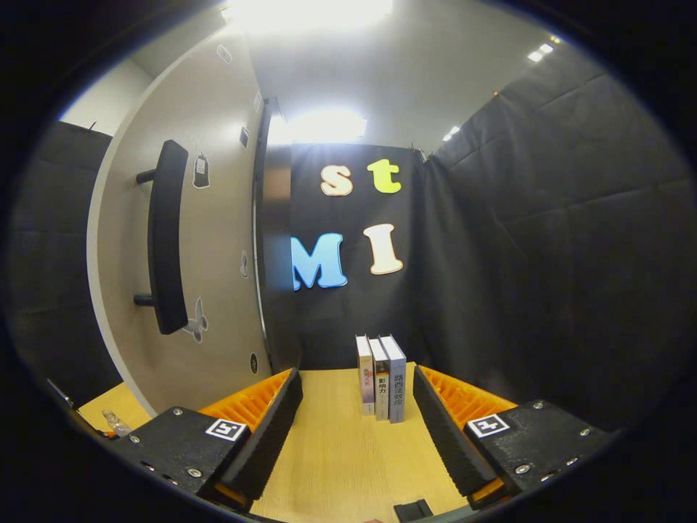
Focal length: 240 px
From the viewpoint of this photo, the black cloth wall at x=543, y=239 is 18.8 inches away.
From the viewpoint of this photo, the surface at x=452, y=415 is 2.9 inches away.
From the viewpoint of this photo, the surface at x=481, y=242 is 30.5 inches away.
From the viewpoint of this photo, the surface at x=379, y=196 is 47.6 inches away.
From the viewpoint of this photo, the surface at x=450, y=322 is 34.8 inches away.
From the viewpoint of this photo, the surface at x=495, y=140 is 24.5 inches away.
